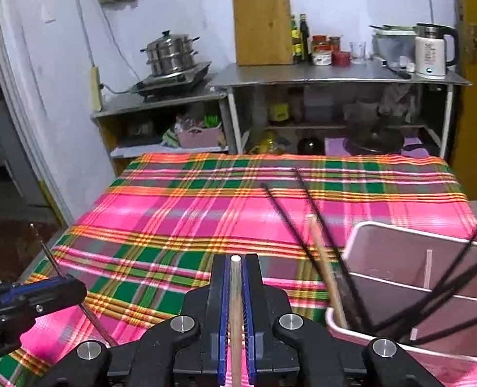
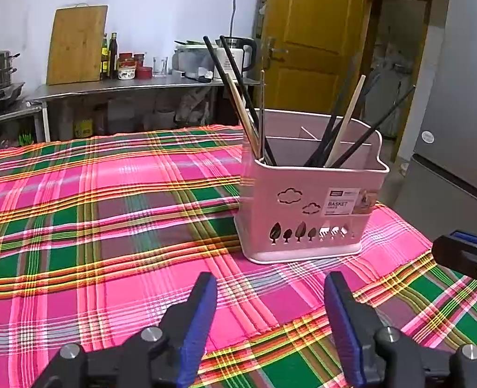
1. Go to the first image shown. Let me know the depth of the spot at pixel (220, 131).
1357 millimetres.
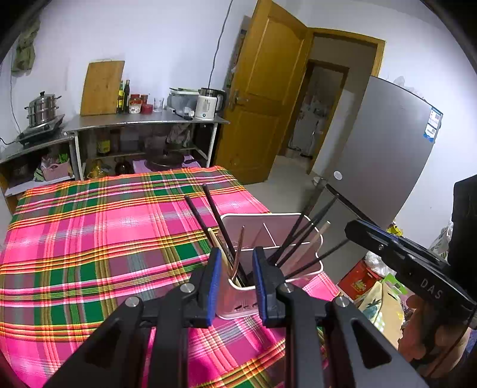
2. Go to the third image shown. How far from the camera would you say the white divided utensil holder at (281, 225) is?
284 millimetres.
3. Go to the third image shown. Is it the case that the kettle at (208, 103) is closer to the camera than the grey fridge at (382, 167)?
No.
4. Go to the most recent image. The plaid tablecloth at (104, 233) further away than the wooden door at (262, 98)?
No.
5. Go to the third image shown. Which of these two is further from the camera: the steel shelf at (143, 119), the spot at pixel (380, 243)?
The steel shelf at (143, 119).
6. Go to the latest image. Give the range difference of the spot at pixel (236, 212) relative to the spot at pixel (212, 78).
-923 millimetres.
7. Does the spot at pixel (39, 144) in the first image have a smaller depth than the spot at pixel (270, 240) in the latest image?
No.
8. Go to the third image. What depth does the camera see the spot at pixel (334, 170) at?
982 millimetres.
